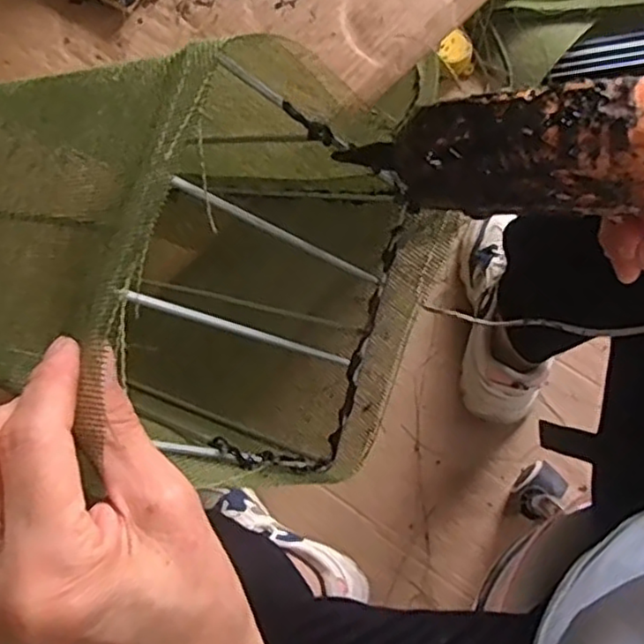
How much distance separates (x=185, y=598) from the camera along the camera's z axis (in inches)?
7.87

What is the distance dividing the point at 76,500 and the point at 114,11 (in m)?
0.46

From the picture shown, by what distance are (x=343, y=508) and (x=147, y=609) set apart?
598 millimetres

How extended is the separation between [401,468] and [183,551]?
23.57 inches

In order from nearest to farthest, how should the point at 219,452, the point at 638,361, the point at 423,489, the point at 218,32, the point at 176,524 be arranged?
1. the point at 176,524
2. the point at 219,452
3. the point at 638,361
4. the point at 218,32
5. the point at 423,489

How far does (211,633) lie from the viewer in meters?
0.21

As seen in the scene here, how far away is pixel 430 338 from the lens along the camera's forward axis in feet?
2.65

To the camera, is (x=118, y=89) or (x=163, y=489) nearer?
(x=163, y=489)

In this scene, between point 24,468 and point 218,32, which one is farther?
point 218,32

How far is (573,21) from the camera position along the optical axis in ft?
2.84

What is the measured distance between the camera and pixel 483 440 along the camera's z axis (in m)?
0.79

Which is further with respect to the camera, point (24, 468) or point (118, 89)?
point (118, 89)

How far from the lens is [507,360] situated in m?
0.70

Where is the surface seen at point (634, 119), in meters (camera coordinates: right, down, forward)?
(0.101, -0.066, 0.213)

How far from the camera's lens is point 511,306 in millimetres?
677

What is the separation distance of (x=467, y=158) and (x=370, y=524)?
599mm

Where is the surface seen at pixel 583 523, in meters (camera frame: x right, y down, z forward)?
(0.214, 0.163, 0.555)

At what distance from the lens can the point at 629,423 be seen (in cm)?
46.5

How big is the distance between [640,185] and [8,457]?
21.2cm

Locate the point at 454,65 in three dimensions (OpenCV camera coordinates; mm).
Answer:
(174, -336, 861)

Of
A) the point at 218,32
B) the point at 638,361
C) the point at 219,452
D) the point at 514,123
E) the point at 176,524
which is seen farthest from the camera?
the point at 218,32

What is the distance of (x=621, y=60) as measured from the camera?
0.88 m

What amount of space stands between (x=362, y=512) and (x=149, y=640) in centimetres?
59.8
